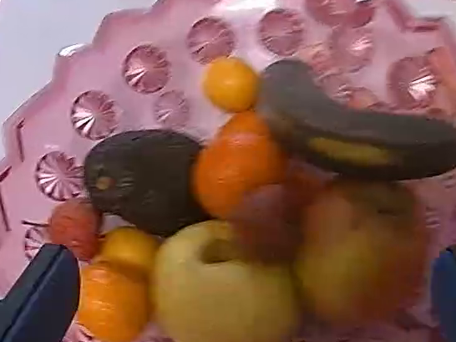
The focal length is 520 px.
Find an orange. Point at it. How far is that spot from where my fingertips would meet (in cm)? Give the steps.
Where the fingertips would meet: at (248, 249), depth ≈ 13.1 cm
Orange: at (231, 82), depth ≈ 28.7 cm
Ahead = object depth - fingertip depth = 28.7 - 13.1 = 15.6 cm
Right of the fingertips ≈ -0.9 cm
Down from the fingertips ≈ -5.3 cm
Distance = √(ahead² + right² + down²) = √(15.6² + (-0.9)² + (-5.3)²) = 16.5 cm
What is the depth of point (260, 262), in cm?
20.8
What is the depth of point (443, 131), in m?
0.20
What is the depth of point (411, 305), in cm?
21.9
